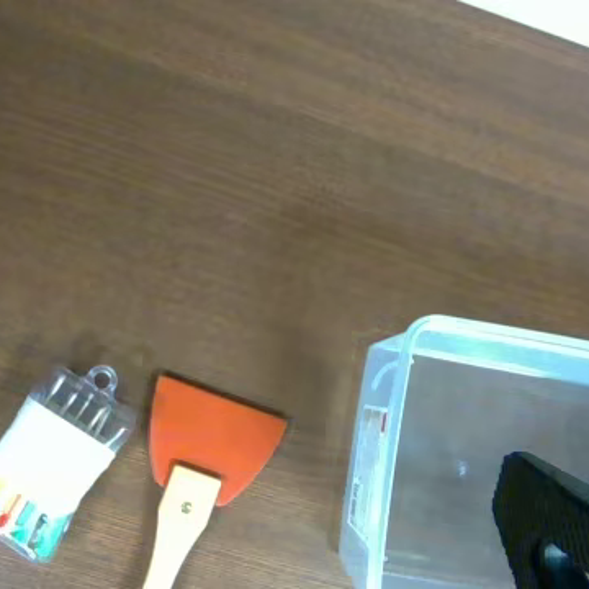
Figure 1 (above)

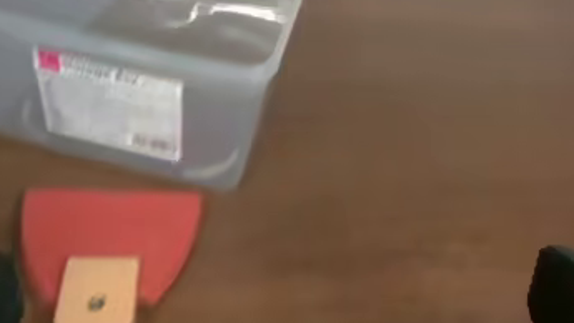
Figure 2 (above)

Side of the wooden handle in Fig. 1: left.
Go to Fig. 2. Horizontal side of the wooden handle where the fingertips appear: right
